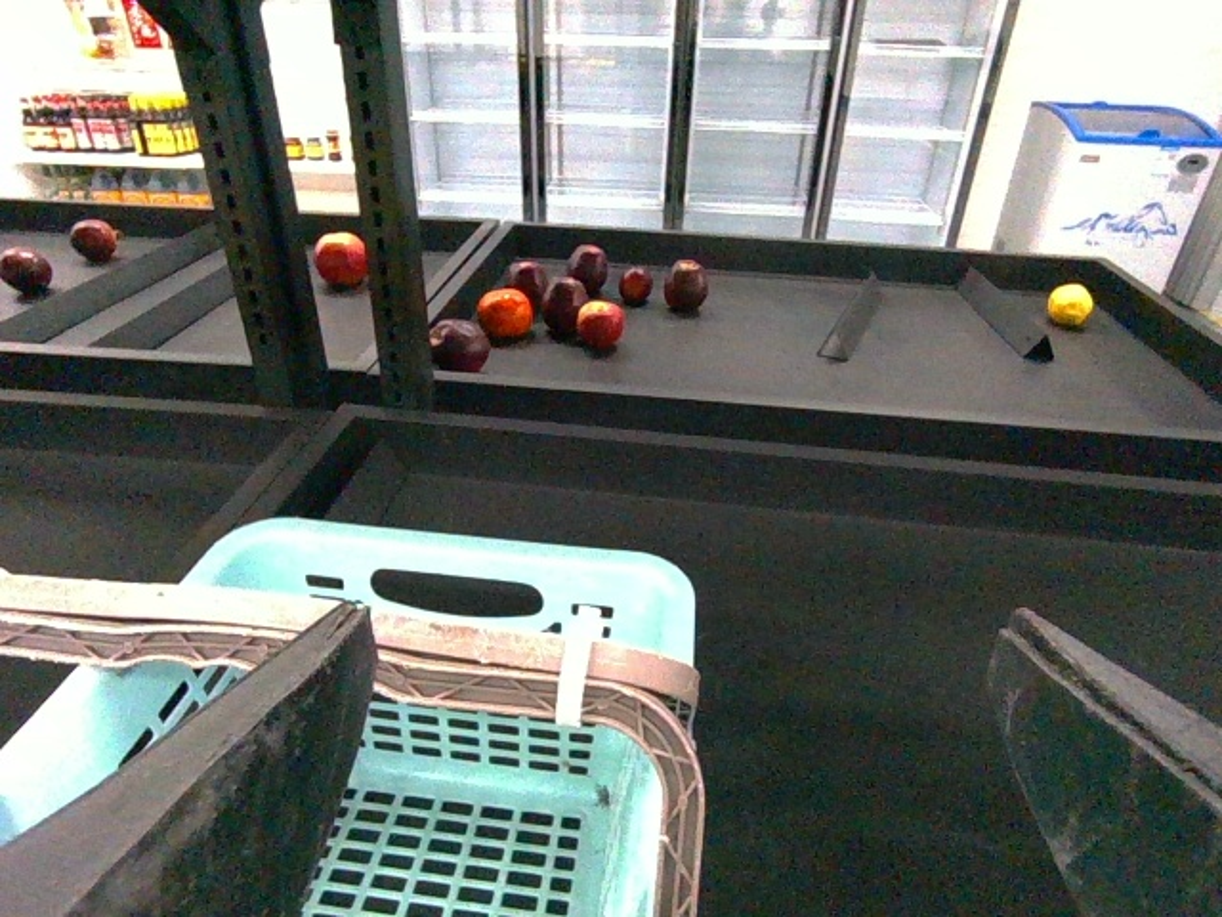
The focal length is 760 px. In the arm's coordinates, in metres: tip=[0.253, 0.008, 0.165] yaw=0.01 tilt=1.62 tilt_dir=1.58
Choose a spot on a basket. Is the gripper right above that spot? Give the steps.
Basket: at (501, 575)
Where the gripper would land: below the image
Gap right in the image ≈ -0.066 m
Gap up in the image ≈ 0.295 m
Image right, in the arm's axes = (cos(yaw), sin(yaw)) = (cos(0.01), sin(0.01)) = (1.000, 0.010)
Image up, in the arm's axes = (-sin(yaw), cos(yaw)) = (-0.010, 1.000)
Move = gap right × image right + gap up × image up = -0.066 × (1.000, 0.010) + 0.295 × (-0.010, 1.000) = (-0.069, 0.294) m
New position = tip + move = (0.253, 0.008) + (-0.069, 0.294) = (0.184, 0.302) m
Distance to move = √((-0.069)² + 0.294²) = 0.302 m
Lined up (within 0.02 m)? 0.302 ≥ 0.02, so no
